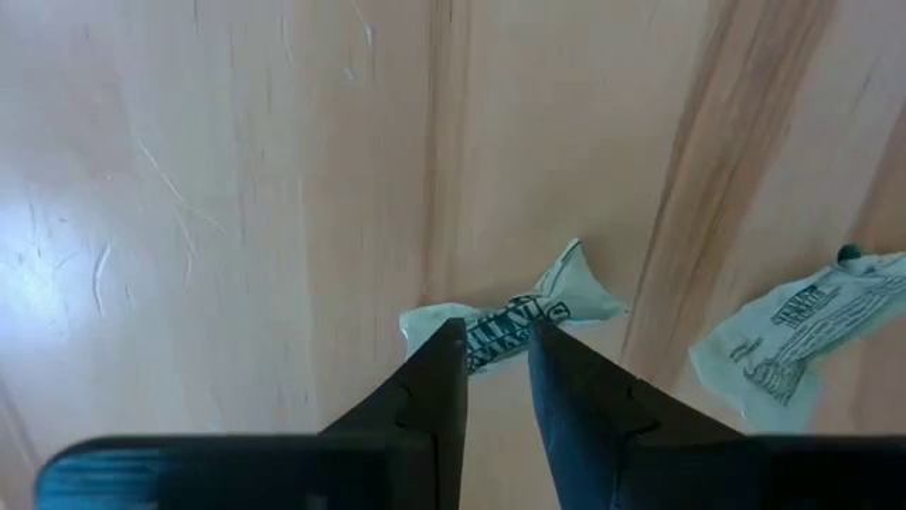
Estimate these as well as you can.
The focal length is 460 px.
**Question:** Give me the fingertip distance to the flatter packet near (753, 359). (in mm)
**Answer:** 66 mm

